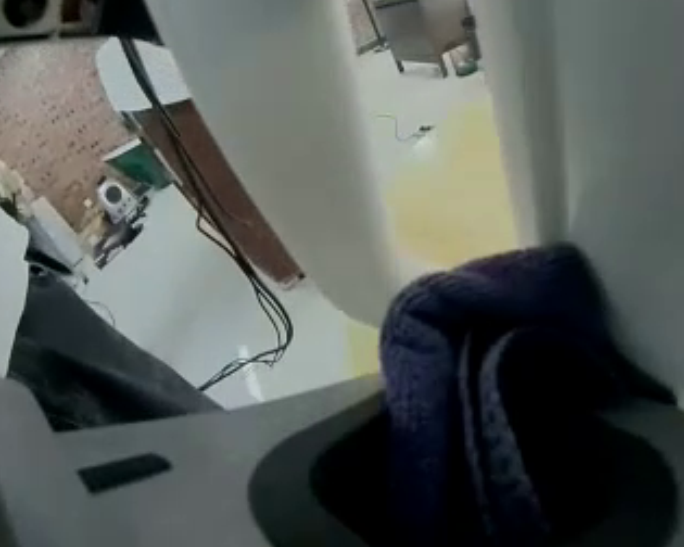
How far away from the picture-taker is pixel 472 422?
0.070 meters

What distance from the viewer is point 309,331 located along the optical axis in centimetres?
127.2

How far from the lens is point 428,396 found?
77 mm

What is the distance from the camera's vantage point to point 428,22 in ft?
6.333

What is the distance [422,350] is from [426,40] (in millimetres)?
2742

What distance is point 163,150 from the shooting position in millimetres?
1309

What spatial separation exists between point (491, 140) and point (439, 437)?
0.353 meters

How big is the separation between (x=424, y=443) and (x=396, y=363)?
0.021 m

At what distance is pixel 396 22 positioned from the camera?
2.253m

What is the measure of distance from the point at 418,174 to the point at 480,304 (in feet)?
0.943

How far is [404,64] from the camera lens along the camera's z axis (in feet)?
9.463

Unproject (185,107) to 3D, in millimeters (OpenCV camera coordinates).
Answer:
(-439, -405, 821)

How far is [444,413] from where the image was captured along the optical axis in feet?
0.241

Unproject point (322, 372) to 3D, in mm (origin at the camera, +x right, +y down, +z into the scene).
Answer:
(-73, 332, 1164)

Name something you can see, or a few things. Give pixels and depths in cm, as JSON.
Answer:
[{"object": "cloth", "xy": [461, 357], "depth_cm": 8.0}]
